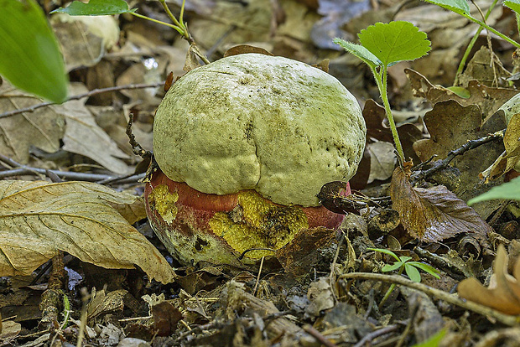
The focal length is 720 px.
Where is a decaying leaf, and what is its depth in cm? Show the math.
Position in the image: (455, 136)
Edges: (443, 101), (491, 212)
Span in the image = sqrt((491 - 443)**2 + (212 - 101)**2) = 121 px
Actual span ~ 7.7 cm
Depth = focal length * actual span / span in the image = 720 * 7.7 / 121 = 45.8 cm
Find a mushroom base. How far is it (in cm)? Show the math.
Position in the image: (225, 223)
Edges: (148, 214), (337, 226)
Span in the image = sqrt((337 - 148)**2 + (226 - 214)**2) = 189 px
Actual span ~ 10.8 cm
Depth = focal length * actual span / span in the image = 720 * 10.8 / 189 = 41.1 cm
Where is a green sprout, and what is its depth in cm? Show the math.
Position in the image: (386, 56)
Edges: (386, 24), (401, 165)
Span in the image = sqrt((401 - 386)**2 + (165 - 24)**2) = 142 px
Actual span ~ 7.9 cm
Depth = focal length * actual span / span in the image = 720 * 7.9 / 142 = 40.1 cm
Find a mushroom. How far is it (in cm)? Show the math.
Position in the image: (249, 156)
Edges: (160, 238), (335, 79)
Span in the image = sqrt((335 - 160)**2 + (238 - 79)**2) = 236 px
Actual span ~ 13.2 cm
Depth = focal length * actual span / span in the image = 720 * 13.2 / 236 = 40.3 cm
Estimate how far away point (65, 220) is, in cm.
42.4
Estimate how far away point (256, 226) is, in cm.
40.6
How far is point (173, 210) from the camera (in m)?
0.419
